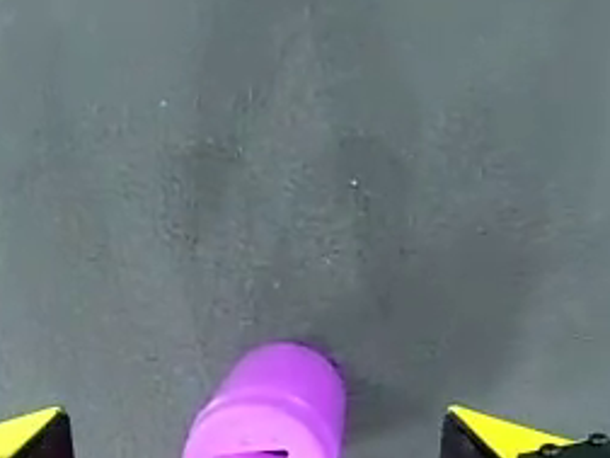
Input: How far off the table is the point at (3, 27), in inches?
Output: 0.0 inches
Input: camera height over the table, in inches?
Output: 5.7 inches
